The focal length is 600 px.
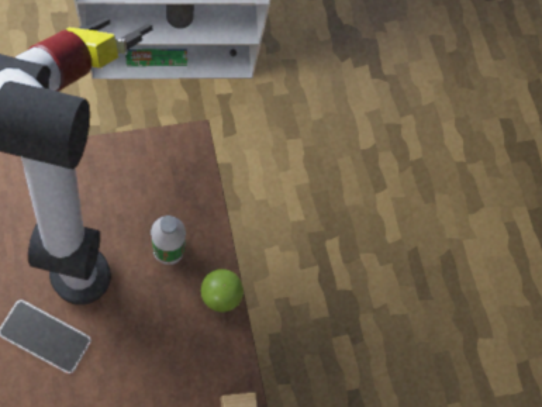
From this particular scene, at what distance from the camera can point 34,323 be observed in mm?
1071

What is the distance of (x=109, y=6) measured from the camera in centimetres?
187.9

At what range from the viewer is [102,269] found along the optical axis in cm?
110.2

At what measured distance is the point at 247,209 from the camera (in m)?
1.909

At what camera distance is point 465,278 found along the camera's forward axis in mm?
1941

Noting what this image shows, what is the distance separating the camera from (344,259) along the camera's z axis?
6.230 ft
